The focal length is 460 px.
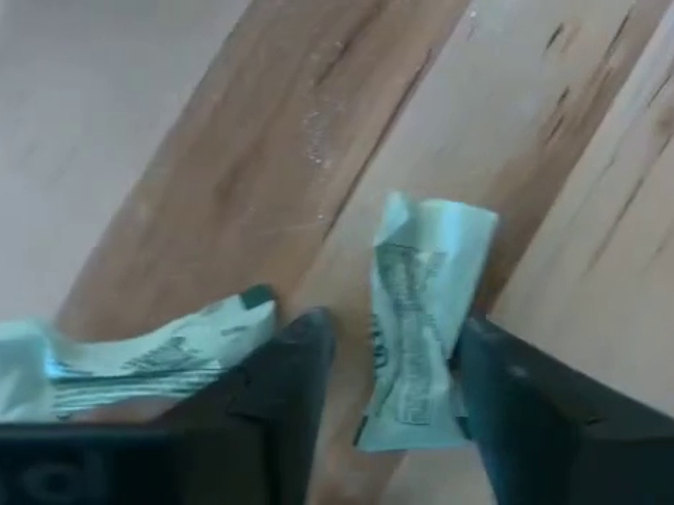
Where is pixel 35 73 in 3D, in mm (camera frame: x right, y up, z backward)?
(-54, 32, -83)

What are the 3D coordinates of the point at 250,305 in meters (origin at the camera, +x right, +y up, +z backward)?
(-0.016, -0.010, -0.085)

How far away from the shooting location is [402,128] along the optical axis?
0.086 metres

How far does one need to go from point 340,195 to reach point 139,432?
0.194 ft

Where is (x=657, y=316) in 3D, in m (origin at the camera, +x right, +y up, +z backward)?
(0.066, -0.013, -0.091)

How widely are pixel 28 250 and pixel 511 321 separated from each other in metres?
0.093

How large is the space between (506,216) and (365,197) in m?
0.028

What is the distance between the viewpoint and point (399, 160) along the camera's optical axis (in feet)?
0.284

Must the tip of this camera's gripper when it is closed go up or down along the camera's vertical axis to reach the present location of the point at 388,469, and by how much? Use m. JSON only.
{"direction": "down", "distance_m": 0.023}

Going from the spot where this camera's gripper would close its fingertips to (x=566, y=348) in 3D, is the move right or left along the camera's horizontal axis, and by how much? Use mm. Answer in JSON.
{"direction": "right", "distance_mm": 32}

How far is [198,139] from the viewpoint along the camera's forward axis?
0.085 meters

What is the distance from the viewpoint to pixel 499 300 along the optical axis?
89 millimetres

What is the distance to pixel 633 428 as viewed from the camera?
0.183 ft

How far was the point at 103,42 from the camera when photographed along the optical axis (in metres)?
0.083

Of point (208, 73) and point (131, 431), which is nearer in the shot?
point (131, 431)

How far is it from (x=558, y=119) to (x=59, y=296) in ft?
0.329

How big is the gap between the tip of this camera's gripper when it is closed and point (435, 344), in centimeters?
2.3

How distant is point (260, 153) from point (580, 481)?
0.240 feet

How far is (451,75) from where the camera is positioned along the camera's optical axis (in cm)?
8.6

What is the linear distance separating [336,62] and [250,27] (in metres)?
0.017

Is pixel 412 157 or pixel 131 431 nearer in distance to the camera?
pixel 131 431

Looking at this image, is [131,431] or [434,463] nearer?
[131,431]

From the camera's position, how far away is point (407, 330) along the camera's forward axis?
8.6 cm

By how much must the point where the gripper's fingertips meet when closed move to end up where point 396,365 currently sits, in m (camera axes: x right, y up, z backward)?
(-0.003, -0.001, 0.023)

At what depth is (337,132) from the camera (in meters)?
0.086
